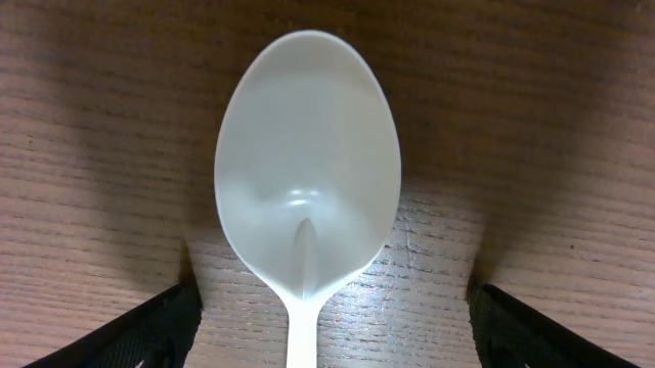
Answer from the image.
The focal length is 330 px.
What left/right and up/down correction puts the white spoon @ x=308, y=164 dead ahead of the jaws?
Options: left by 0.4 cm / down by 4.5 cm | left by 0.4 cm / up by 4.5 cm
left by 0.4 cm / up by 4.5 cm

